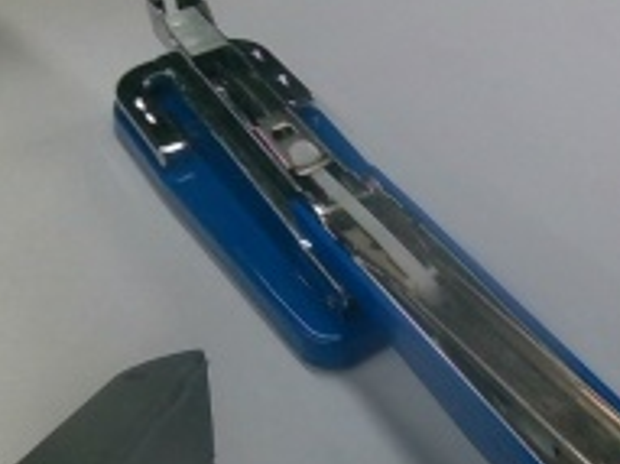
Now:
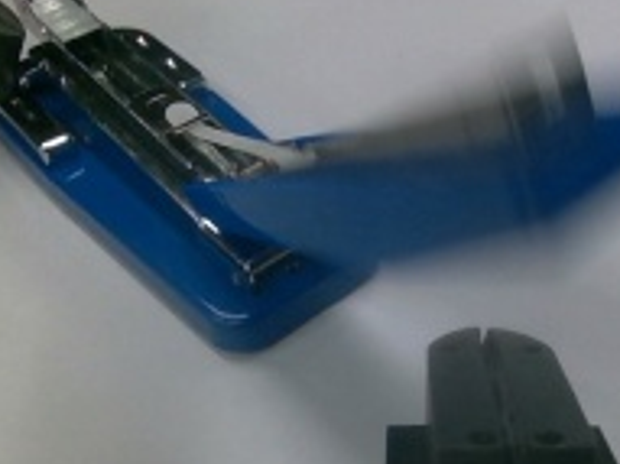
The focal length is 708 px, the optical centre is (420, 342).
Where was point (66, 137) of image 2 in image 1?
[182, 144]
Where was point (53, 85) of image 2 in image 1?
[171, 88]
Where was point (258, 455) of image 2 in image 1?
out of view
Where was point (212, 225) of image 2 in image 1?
[312, 245]
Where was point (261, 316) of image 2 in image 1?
[349, 338]
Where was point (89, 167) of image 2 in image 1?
[198, 170]
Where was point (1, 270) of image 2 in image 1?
[112, 263]
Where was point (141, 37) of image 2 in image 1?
[256, 50]
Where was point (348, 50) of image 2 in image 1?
[445, 77]
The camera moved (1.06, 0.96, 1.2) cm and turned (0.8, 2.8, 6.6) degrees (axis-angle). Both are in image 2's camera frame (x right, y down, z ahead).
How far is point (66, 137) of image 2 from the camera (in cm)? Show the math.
Match in image 1: (182, 144)
Lens distortion: small
Without the rotation = (182, 144) rotated by (-0.8, -2.8, -6.6) degrees = (123, 182)
Parallax in x = 123 - 66 = 57 px
Pixels from centre = 123 - 420 = -297 px
Depth = (focal length × move right - pixels from centre × move ahead) / parallax = (708 × 1.06 - (-297) × 1.2) / 57 = (750.48 - (-356.4)) / 57 = 1106.88 / 57 = 19.4 cm
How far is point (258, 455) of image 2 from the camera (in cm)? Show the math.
Match in image 1: out of view, so can't triangulate
Estimated depth ≈ 15.3 cm
